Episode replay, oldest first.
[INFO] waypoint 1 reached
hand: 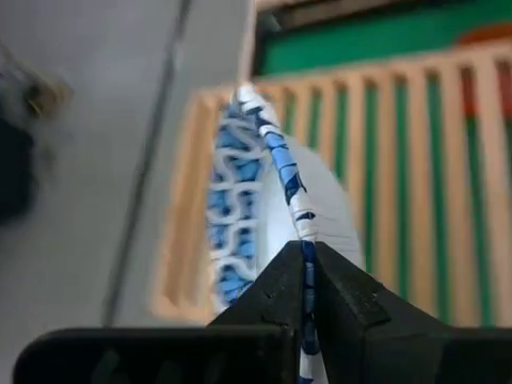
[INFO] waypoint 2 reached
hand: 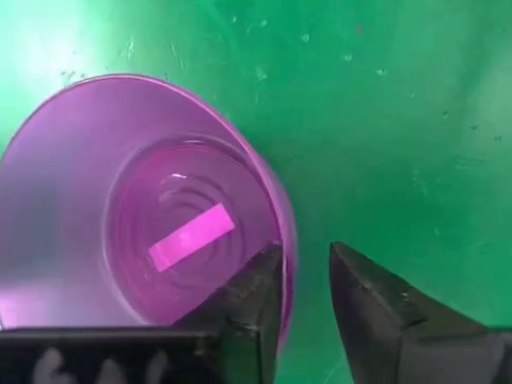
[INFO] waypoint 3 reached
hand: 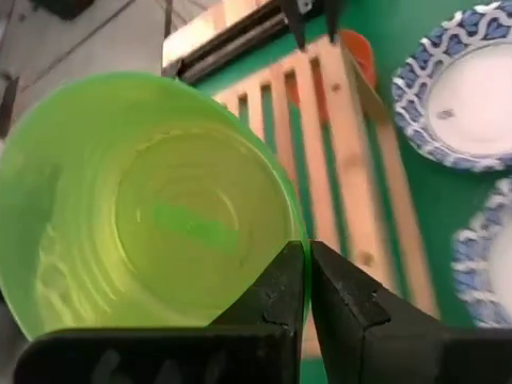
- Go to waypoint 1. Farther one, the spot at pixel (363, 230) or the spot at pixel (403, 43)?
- the spot at pixel (403, 43)
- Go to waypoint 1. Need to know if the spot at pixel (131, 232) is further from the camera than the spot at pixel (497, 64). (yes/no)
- yes
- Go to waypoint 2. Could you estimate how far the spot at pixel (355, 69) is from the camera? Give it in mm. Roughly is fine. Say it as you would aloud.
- one hundred thirty-one millimetres
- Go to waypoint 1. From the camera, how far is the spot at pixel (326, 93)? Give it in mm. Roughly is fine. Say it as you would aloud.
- three hundred thirty-nine millimetres
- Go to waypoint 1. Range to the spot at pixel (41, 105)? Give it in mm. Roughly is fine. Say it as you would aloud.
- two thousand four hundred twenty-five millimetres
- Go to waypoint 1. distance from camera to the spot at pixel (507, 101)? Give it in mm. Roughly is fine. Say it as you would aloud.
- two hundred seventy-four millimetres
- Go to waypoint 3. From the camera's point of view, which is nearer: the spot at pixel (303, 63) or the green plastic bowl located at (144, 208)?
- the green plastic bowl located at (144, 208)
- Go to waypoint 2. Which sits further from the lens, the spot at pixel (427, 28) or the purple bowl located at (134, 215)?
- the purple bowl located at (134, 215)
